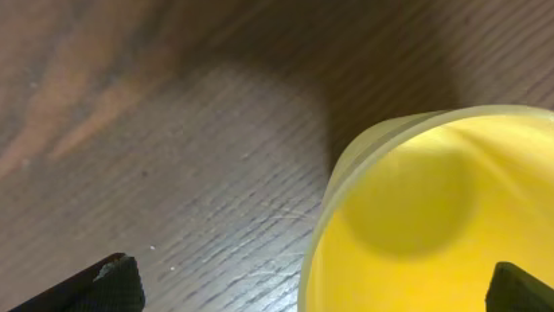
Forward gap along the approach axis between gripper tips and the yellow cup seen at (471, 188)?
1) 129 mm
2) 34 mm
3) 250 mm
4) 66 mm
4
Tell me which way, left or right, the TCP should go for the yellow cup seen at (471, 188).
1) right
2) left
1
